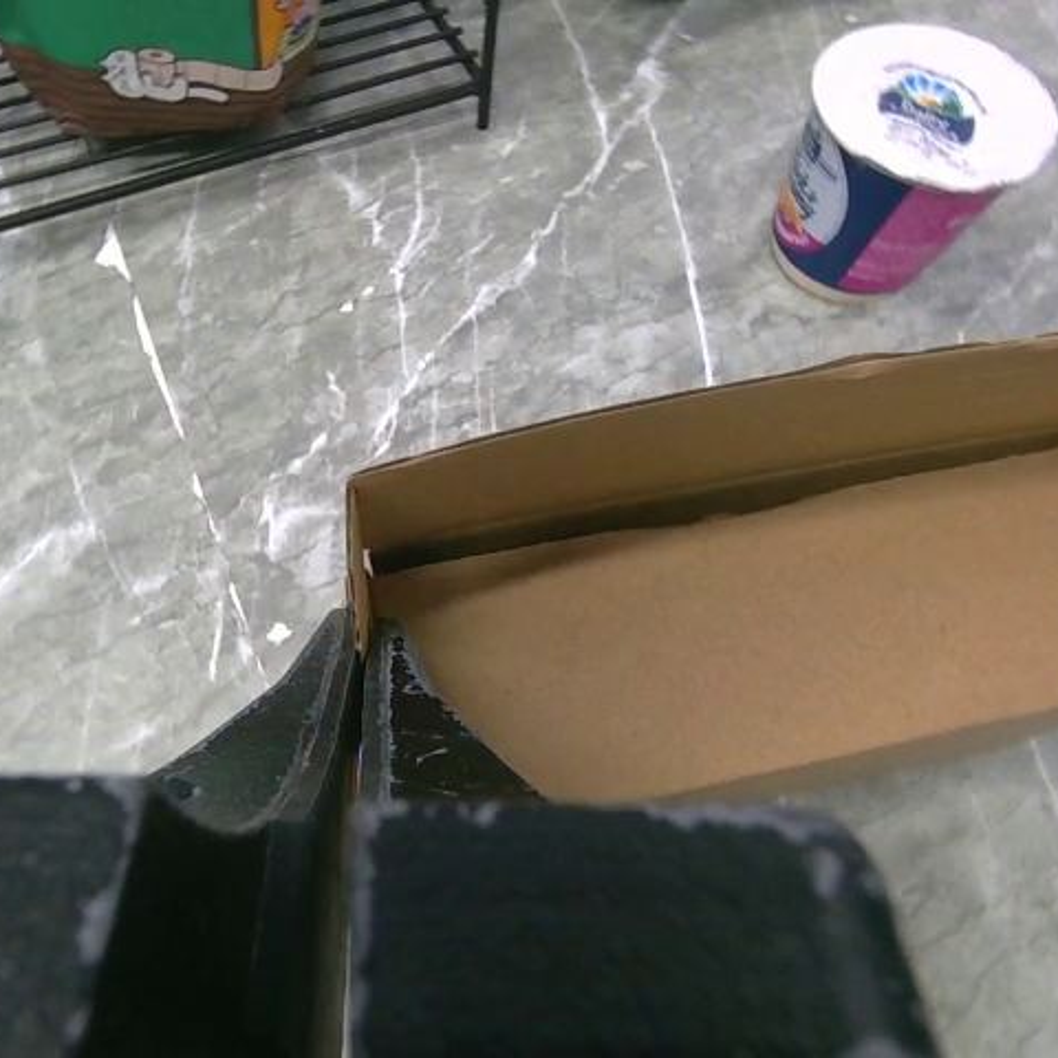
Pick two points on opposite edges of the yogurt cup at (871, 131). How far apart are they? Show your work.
Physical size ≈ 6.8 cm
Edge pixels: (815, 68), (960, 231)
Size in the image = sqrt((960 - 815)^2 + (231 - 68)^2) = 218 px
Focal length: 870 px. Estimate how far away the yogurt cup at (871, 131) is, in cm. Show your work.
Depth = focal length * physical size / size in the image = 870 * 6.8 / 218 = 27.1 cm
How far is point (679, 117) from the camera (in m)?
0.349
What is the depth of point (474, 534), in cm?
15.7
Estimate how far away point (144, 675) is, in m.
0.248
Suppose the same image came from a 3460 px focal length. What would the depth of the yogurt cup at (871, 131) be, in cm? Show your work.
Depth = focal length * physical size / size in the image = 3460 * 6.8 / 218 = 107.9 cm
